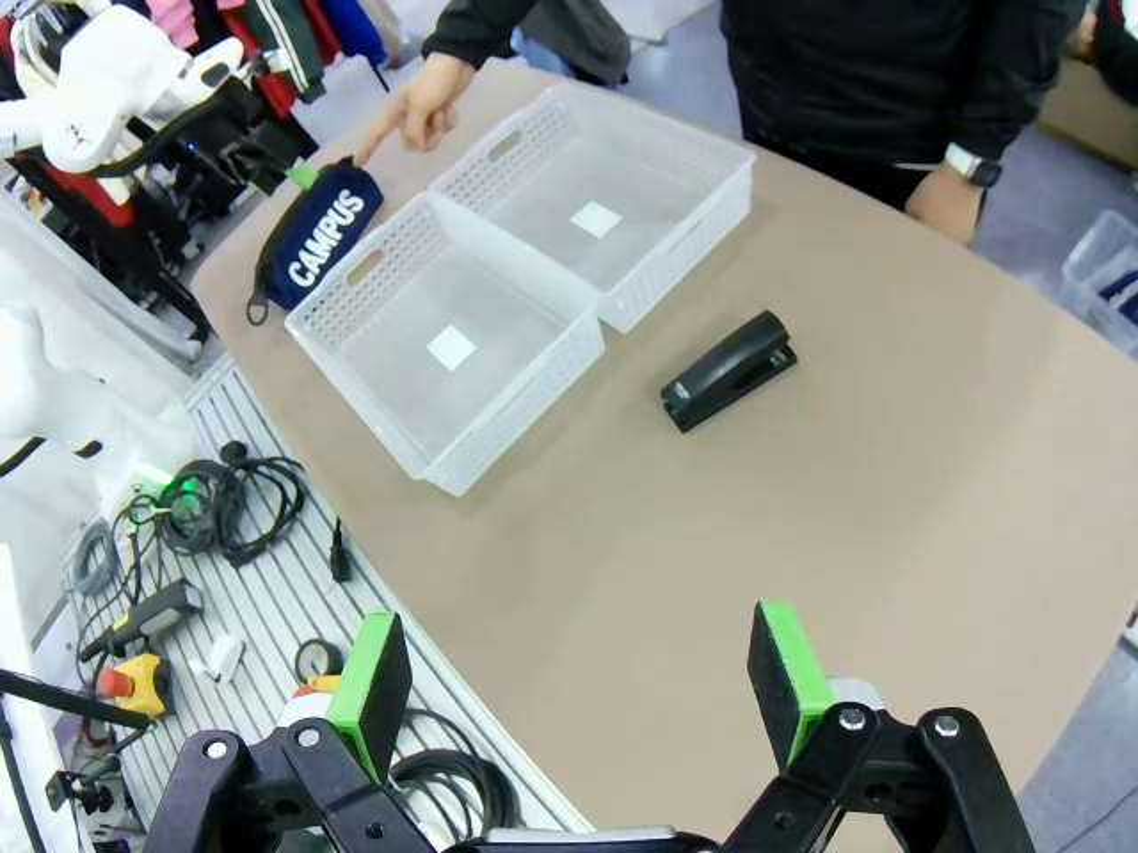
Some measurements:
Question: Which direction, left or right in the image, do you nudge the black stapler to move it nearer the navy pouch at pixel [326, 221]?
Answer: left

Question: In a horizontally flipped copy of this photo, which side would the black stapler be on compared with the navy pouch, left or right?
Answer: left

Question: Towing the navy pouch and the black stapler away from the lens together, is the navy pouch the trailing one?
Answer: no

